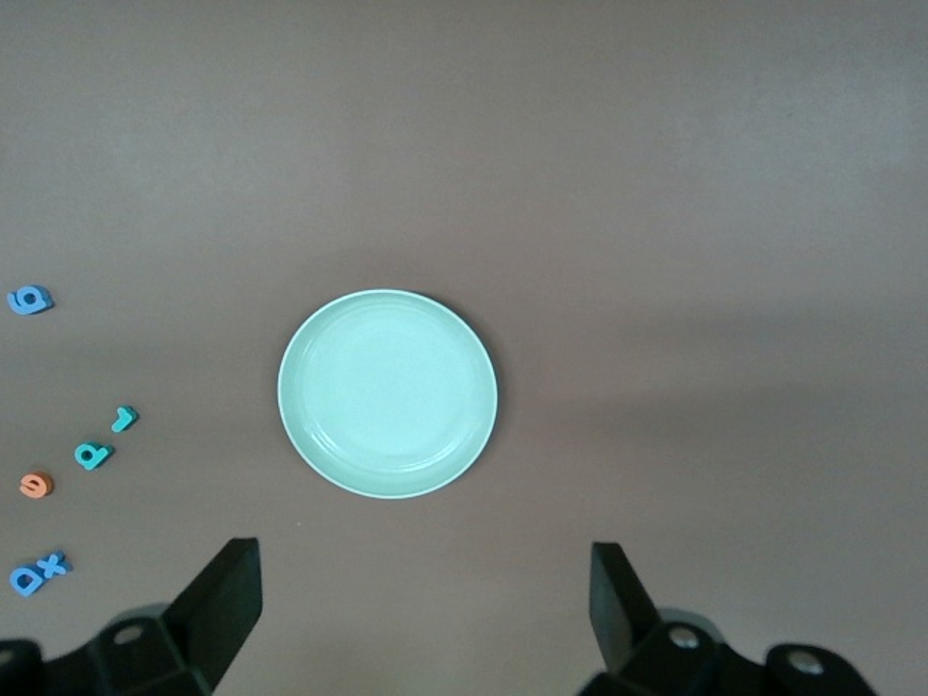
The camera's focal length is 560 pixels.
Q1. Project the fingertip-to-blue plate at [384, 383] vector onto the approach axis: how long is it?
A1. 364 mm

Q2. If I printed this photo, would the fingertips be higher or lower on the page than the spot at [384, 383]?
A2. lower

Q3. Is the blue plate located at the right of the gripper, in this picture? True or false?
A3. false

